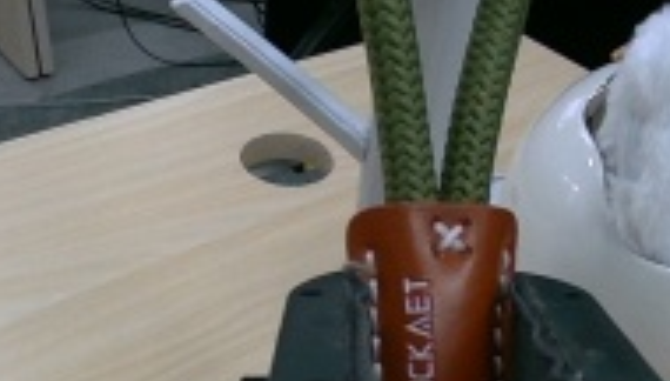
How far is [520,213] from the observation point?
27.4cm

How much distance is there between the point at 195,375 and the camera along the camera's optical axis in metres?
0.290

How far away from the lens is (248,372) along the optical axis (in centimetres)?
29.4

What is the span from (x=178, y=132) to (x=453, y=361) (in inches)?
13.82

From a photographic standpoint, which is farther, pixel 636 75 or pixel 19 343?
pixel 19 343

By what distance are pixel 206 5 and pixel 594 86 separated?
0.518 feet

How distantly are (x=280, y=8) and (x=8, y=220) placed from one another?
1183 millimetres

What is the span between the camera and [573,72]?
53.8 cm

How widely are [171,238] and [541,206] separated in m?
0.171

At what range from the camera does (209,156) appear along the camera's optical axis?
40.6cm

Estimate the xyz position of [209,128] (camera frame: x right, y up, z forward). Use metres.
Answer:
(-0.068, 0.032, 0.429)

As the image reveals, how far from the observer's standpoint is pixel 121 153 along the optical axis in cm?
40.1

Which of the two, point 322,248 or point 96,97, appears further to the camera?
point 96,97

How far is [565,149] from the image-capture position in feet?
0.858

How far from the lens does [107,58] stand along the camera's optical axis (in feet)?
5.762

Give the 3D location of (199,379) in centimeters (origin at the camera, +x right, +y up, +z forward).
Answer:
(-5.2, -7.2, 28.9)
